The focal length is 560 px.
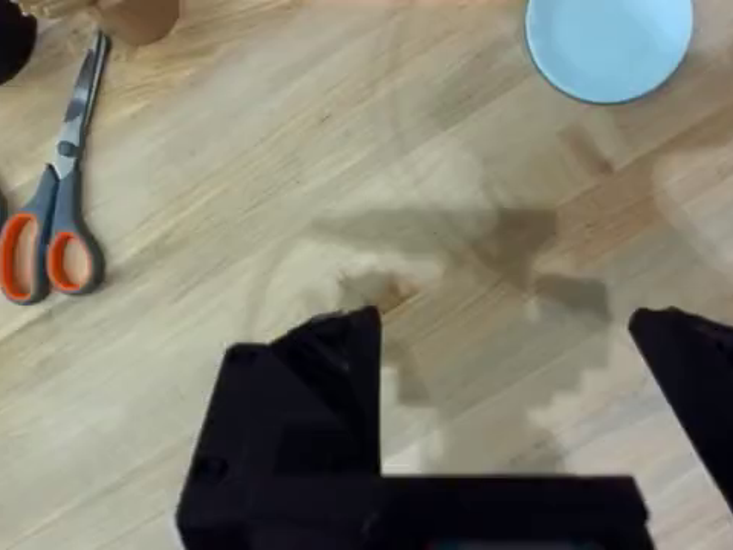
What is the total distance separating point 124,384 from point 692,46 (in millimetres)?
482

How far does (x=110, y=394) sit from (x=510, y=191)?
0.33 m

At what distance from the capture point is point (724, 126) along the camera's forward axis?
1.277 ft

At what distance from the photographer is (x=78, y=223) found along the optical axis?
16.58 inches

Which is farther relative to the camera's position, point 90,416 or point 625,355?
point 90,416

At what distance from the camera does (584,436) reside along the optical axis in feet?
1.29

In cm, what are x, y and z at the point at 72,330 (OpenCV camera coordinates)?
(-22.3, 4.2, 42.7)

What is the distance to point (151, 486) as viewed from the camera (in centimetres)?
42.0

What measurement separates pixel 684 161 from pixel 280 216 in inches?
11.59

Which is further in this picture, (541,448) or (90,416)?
(90,416)

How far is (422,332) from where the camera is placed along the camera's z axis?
15.96 inches

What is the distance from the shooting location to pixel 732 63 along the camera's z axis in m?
0.39

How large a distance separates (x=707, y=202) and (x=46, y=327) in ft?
1.63

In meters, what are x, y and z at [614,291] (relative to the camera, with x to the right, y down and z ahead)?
(0.178, 0.012, 0.394)

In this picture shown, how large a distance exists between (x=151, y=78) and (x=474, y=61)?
0.791 ft

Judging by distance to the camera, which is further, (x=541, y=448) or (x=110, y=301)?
(x=110, y=301)

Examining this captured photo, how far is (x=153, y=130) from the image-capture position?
425 millimetres

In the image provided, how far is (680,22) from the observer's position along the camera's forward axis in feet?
1.26

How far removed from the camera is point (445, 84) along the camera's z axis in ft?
1.33

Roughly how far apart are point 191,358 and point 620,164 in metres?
0.34

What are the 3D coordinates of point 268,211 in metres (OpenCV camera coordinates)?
(-0.073, -0.047, 0.416)
